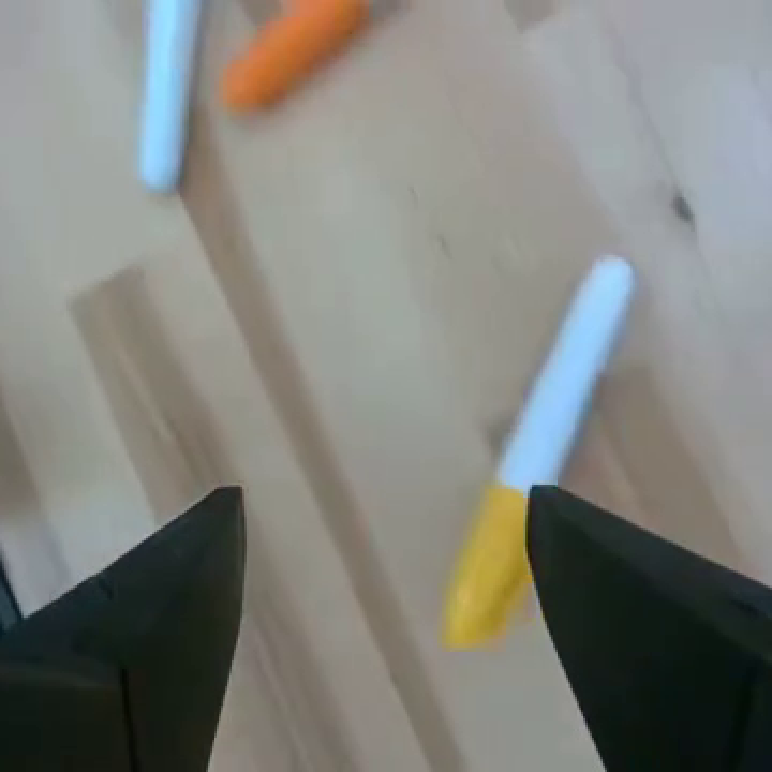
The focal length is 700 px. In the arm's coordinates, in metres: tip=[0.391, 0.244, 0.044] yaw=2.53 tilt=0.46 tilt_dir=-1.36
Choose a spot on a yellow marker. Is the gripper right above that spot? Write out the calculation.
Yellow marker: pixel (539, 455)
Going straight down, the gripper lands at: (443, 459)
Error right in the picture ≈ 0.021 m
Error up in the picture ≈ 0.003 m
Picture right, in the arm's axes = (cos(yaw), sin(yaw)) = (cos(2.53), sin(2.53)) = (-0.819, 0.574)
Picture up, in the arm's axes = (-sin(yaw), cos(yaw)) = (-0.574, -0.819)
Move = error right * picture right + error up * picture up = 0.021 * (-0.819, 0.574) + 0.003 * (-0.574, -0.819) = (-0.019, 0.010) m
Target = tip + move = (0.391, 0.244) + (-0.019, 0.010) = (0.372, 0.254) m
Length of the move = sqrt((-0.019)^2 + 0.010^2) = 0.021 m
Lined up (within 0.02 m)? 0.021 >= 0.02, so no
